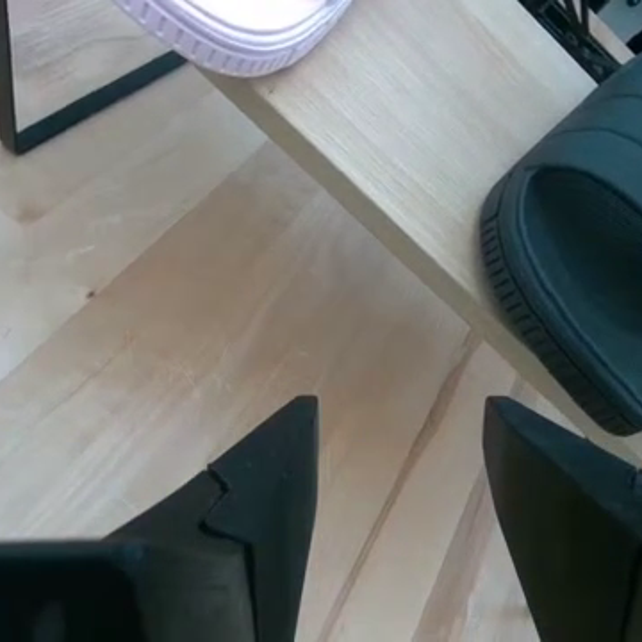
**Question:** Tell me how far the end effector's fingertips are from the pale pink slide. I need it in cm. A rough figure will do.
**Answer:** 13cm

